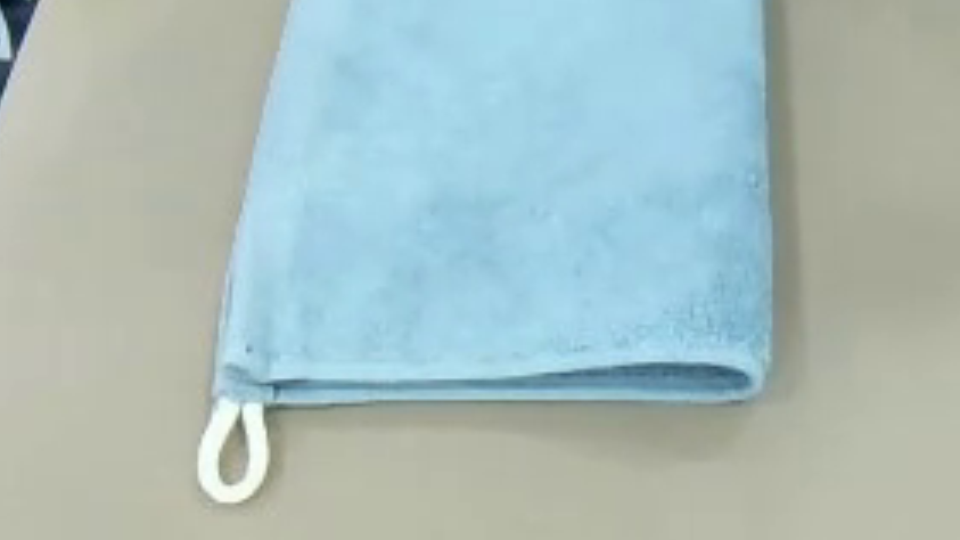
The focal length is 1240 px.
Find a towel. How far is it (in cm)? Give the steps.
Pixel: (517, 80)
Edges: (264, 104), (766, 104)
Apparent size = 766 - 264 = 502 px
True size: about 17.8 cm
Distance = focal length * true size / apparent size = 1240 * 17.8 / 502 = 44.0 cm
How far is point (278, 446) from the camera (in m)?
0.36
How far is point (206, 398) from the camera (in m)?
0.37
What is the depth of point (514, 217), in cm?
40.3
